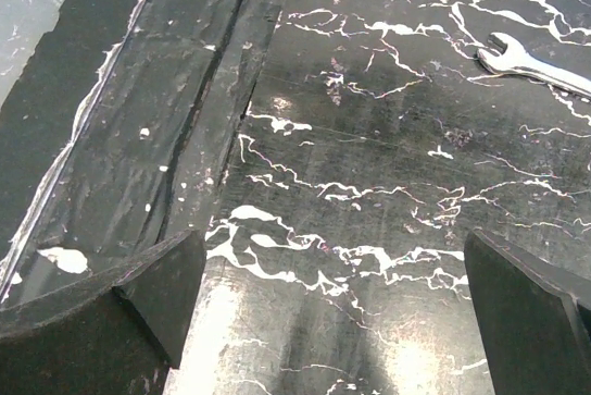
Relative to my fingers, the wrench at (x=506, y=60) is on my right.
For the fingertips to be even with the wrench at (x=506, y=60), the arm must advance 198 mm.
